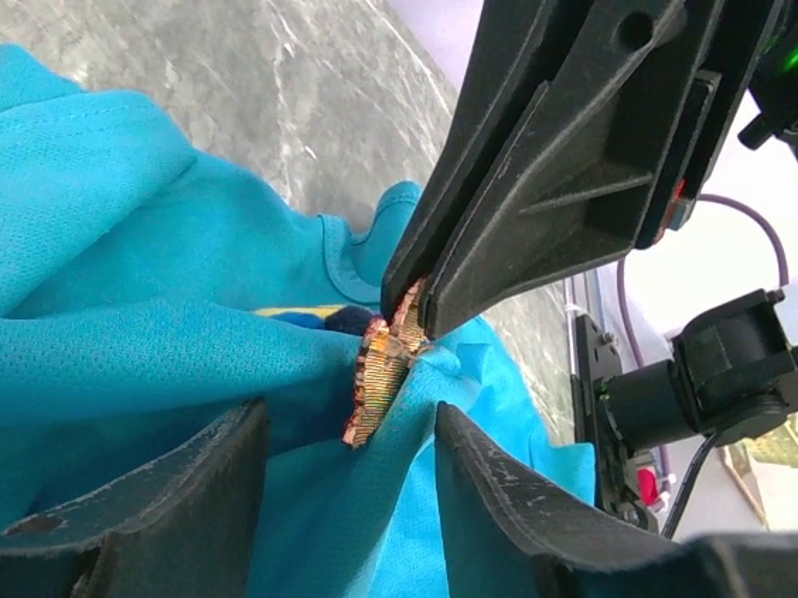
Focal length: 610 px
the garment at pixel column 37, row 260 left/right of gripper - Left
